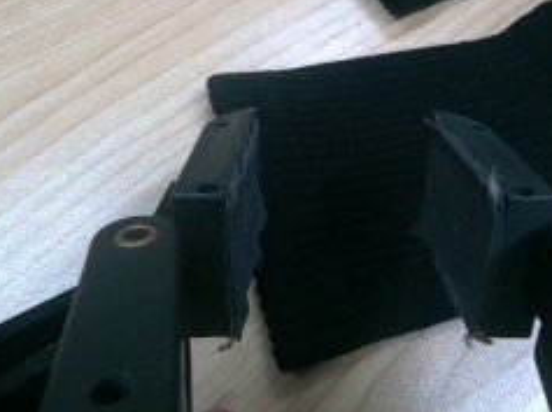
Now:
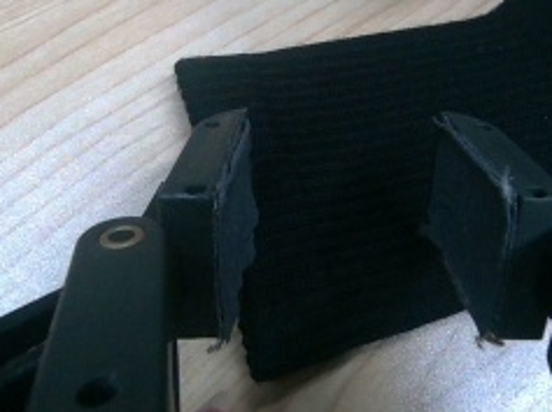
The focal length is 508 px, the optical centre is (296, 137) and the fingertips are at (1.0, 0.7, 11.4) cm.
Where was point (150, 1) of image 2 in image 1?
[184, 26]
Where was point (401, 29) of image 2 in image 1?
[418, 48]
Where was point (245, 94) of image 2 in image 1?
[271, 107]
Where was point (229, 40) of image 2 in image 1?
[258, 62]
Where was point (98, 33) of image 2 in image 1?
[138, 56]
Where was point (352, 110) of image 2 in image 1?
[375, 127]
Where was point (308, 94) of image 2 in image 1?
[333, 112]
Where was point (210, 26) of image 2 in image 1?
[240, 49]
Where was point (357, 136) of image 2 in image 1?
[379, 151]
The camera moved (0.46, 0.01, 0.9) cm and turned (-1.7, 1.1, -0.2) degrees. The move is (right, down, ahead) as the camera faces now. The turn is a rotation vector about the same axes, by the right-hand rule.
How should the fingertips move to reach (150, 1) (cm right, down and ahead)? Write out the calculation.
In image 1: (184, 26)
Lens distortion: small, but the point shifts too little to triangulate reliably
Depth ~ 14.5 cm
Right of the camera = (x - centre x) * depth / focal length = (150 - 296) * 14.5 / 508 = -4.2 cm
Down from the camera = (y - centre y) * depth / focal length = (1 - 137) * 14.5 / 508 = -3.9 cm
From the fingertips = (right, down, depth) - fingertips = (-4.2, -3.9, 14.5) - (1.0, 0.7, 11.4) = (-5.2, -4.6, 3.1) cm
If I closed now, would that point be between the fingertips? no
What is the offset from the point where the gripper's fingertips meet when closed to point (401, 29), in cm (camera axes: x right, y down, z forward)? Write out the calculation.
In image 1: (418, 48)
Lens distortion: small
Without the rotation = (418, 48) rotated by (1.7, -1.1, 0.2) degrees = (409, 33)
Shift in x = 409 - 401 = 8 px, too small to triangulate
Depth ~ 14.8 cm
Right of the camera = (x - centre x) * depth / focal length = (401 - 296) * 14.8 / 508 = 3.1 cm
Down from the camera = (y - centre y) * depth / focal length = (29 - 137) * 14.8 / 508 = -3.1 cm
From the fingertips = (right, down, depth) - fingertips = (3.1, -3.1, 14.8) - (1.0, 0.7, 11.4) = (2.1, -3.8, 3.4) cm
If I closed now, would that point be between the fingertips? no
